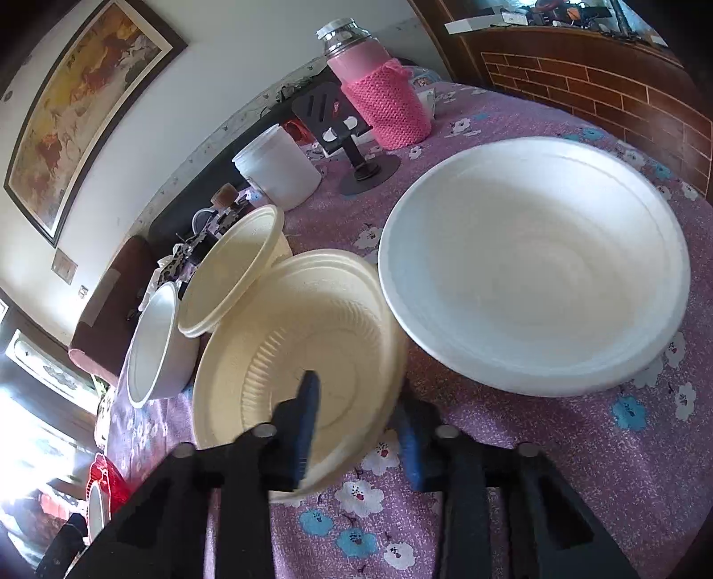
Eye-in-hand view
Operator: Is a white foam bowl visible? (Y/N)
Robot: Y
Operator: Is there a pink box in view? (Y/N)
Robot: N
